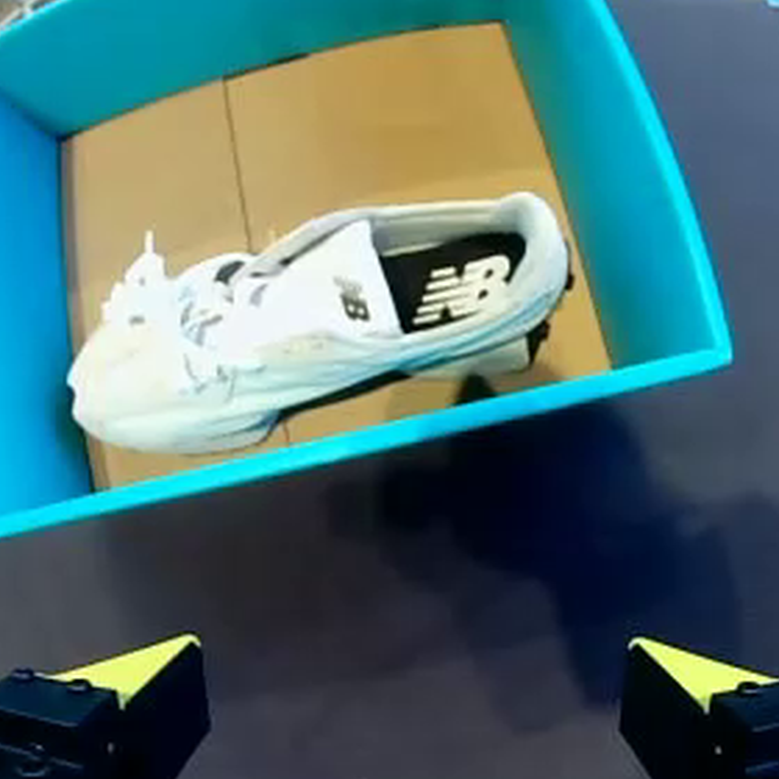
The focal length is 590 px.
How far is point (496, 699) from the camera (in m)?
0.363
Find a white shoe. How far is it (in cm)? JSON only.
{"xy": [293, 326], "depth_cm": 25.4}
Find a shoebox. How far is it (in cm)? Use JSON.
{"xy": [324, 87], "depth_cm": 35.9}
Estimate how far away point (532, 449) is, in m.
0.363
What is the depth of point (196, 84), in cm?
35.5
